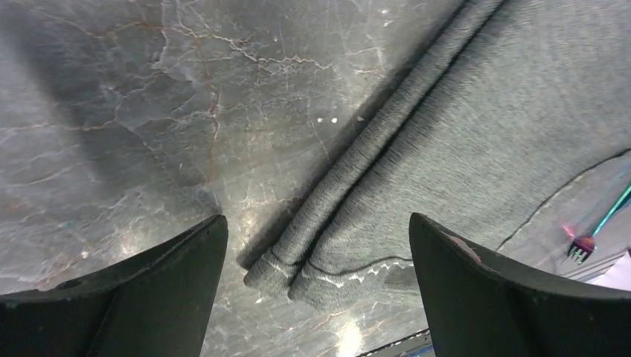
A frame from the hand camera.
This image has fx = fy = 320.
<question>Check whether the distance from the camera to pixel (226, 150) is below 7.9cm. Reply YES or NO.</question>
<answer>NO</answer>
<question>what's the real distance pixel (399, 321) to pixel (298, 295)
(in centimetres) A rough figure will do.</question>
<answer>around 20cm</answer>
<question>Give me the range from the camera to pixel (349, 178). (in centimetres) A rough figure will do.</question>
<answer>around 16cm</answer>
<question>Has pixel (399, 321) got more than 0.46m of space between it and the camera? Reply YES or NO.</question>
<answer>NO</answer>
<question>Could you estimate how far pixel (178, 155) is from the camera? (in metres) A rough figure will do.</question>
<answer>around 0.12m</answer>
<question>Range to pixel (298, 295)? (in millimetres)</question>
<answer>around 191mm</answer>
